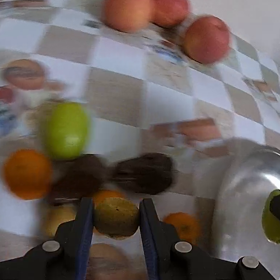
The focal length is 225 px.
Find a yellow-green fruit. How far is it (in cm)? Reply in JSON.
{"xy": [116, 217], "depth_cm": 10.9}
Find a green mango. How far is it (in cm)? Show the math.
Position in the image: (66, 130)
Edges: (66, 160), (68, 101)
Size in pixels = sqrt((68 - 66)**2 + (160 - 101)**2) = 59 px
Actual size ~ 4.8 cm
Depth = focal length * actual size / size in pixels = 225 * 4.8 / 59 = 18.3 cm
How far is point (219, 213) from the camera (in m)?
0.179
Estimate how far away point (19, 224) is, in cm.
16.1
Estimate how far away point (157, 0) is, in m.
0.292
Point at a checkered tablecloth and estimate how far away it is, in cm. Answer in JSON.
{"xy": [73, 52], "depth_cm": 24.4}
